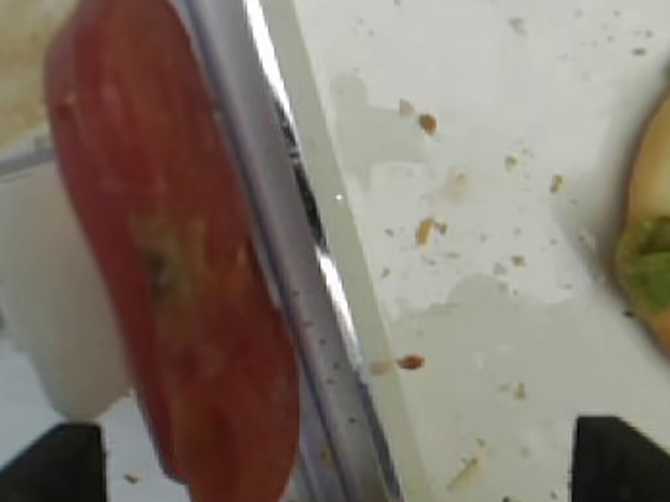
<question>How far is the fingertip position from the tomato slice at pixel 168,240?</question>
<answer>4.4 centimeters</answer>
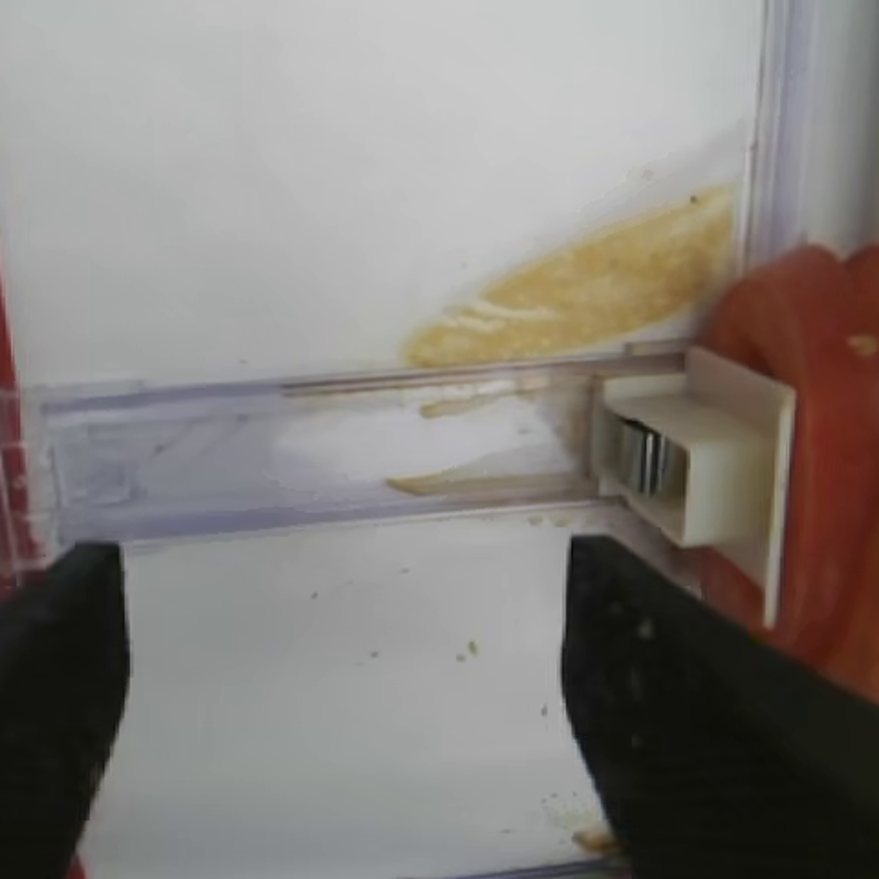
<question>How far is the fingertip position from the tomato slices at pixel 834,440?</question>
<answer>8.9 centimeters</answer>
